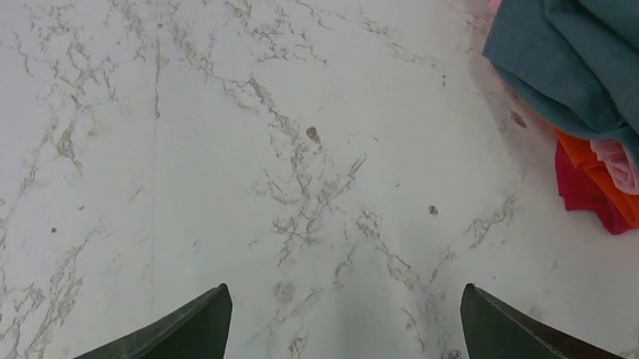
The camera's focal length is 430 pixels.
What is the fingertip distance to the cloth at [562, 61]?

156 millimeters

